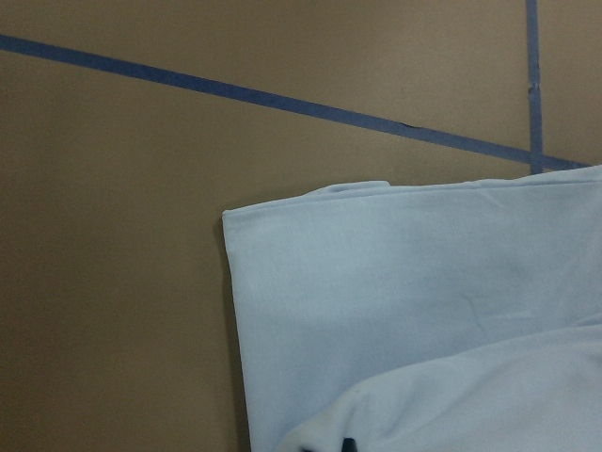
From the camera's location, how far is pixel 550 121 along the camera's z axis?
324mm

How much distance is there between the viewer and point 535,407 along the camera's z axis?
25.5 centimetres

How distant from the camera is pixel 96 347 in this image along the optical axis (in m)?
0.231

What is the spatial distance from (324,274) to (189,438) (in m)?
0.114

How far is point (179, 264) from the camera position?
0.250 m

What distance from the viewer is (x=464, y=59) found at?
1.065ft

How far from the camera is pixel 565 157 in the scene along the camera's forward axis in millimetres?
318

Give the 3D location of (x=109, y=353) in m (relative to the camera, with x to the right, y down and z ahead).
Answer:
(-0.102, 0.066, 0.232)

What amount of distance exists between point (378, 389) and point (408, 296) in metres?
0.059

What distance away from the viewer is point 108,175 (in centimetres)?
25.5

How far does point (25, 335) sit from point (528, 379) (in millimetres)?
283

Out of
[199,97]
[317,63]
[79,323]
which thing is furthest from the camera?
[317,63]

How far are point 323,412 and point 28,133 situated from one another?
22.9 cm

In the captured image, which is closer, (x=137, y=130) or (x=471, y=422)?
(x=471, y=422)

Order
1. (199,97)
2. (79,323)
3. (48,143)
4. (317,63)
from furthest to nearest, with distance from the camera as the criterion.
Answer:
(317,63), (199,97), (48,143), (79,323)

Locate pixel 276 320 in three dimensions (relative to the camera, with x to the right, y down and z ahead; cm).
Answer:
(-1.4, 5.2, 24.8)

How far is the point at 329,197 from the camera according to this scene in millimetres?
270

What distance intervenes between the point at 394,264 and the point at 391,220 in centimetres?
2.7

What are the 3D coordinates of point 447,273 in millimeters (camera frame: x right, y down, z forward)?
(91, 28, 272)

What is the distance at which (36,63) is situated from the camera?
10.42 inches

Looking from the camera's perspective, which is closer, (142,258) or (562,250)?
(142,258)

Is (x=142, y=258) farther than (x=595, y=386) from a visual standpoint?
No

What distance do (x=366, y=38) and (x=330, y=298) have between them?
189mm
